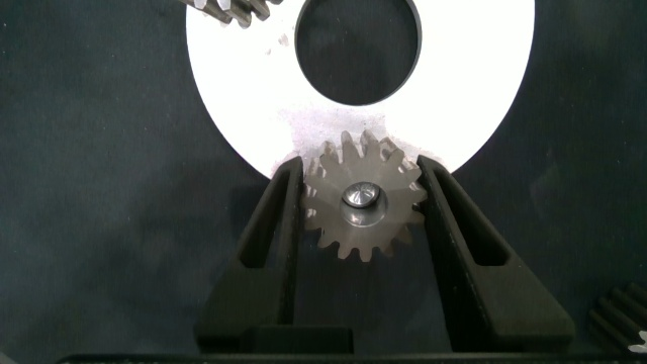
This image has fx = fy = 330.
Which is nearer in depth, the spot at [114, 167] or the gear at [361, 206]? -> The gear at [361, 206].
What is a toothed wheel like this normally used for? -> It is normally used to transmit rotation and torque between meshing parts.
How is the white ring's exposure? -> It is very bright and looks overexposed against the dark background.
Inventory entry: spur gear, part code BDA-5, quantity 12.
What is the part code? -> BDA-5
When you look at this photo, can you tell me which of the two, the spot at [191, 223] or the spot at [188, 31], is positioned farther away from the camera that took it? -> The spot at [191, 223].
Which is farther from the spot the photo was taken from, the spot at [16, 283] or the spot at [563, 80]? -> The spot at [16, 283].
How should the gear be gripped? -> Grip it gently and squarely from opposite sides so it doesn't slip and its teeth aren't damaged.
